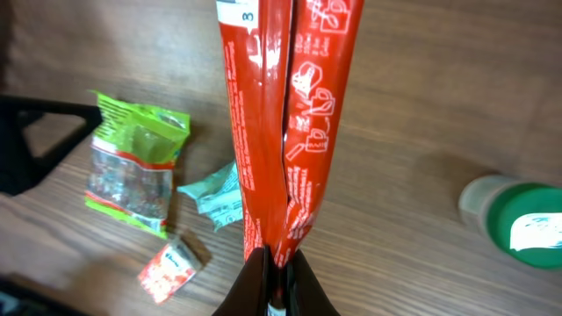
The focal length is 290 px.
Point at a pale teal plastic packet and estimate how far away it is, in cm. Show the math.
Pixel: (215, 193)
Endpoints: (206, 178), (227, 224)
Span in the image = sqrt((227 - 206)**2 + (224 - 178)**2) = 51 px
Actual span ~ 6.1 cm
Depth = focal length * actual span / span in the image = 290 * 6.1 / 51 = 34.7 cm
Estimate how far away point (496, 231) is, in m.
0.22
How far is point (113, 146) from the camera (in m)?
0.36
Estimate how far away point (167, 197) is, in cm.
36.8
